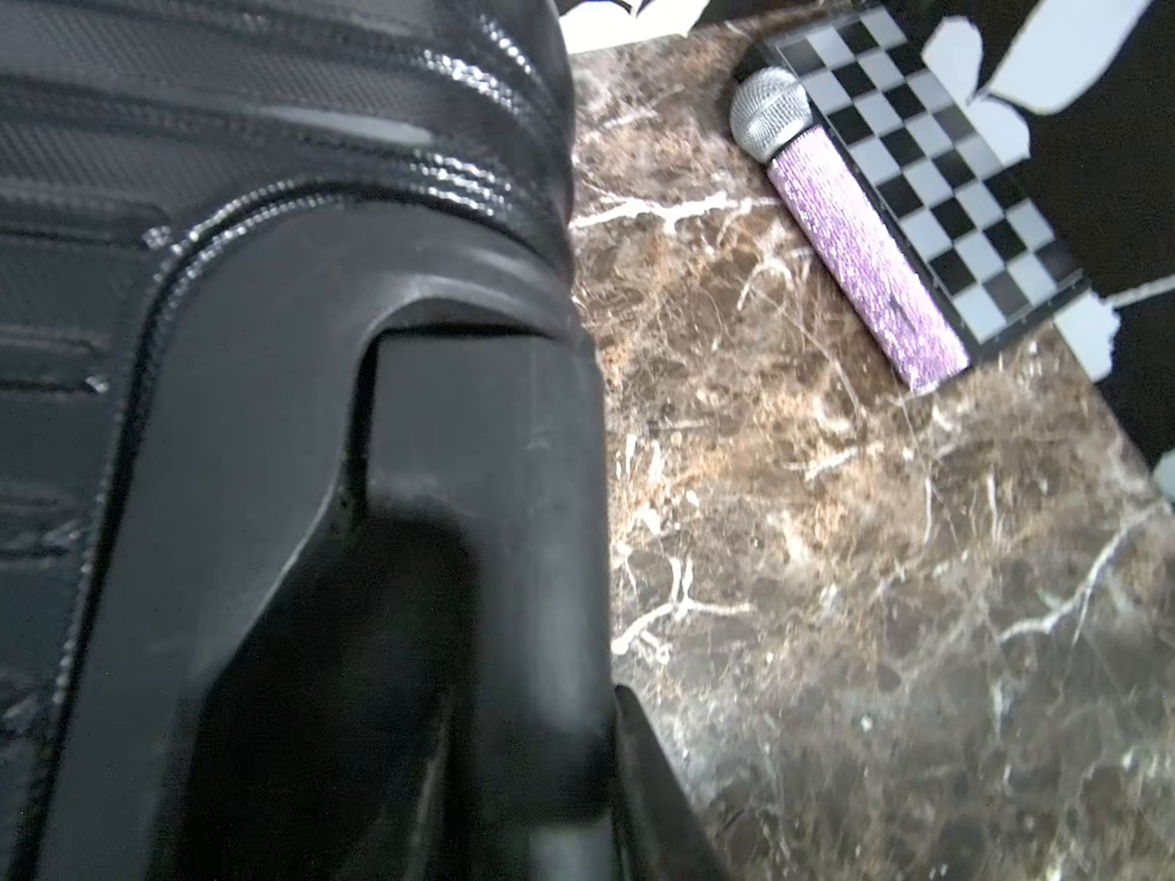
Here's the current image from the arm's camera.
### How far is the purple glitter microphone at (x=772, y=118) from the checkerboard at (x=979, y=241), in centimetres? A rough figure will do. Format: JSON
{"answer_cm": 18}

### Please tell me the depth of the purple glitter microphone at (x=772, y=118) as seen from the camera. (in centimetres) A rough figure will do. Format: JSON
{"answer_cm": 36}

### How big is the purple glitter microphone at (x=772, y=118) along its longest side, in centimetres? A rough figure will do. Format: JSON
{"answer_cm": 24}

### From where this photo was taken, how far away is the checkerboard at (x=979, y=241), in centimetres? A rough figure will do. Format: JSON
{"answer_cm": 37}

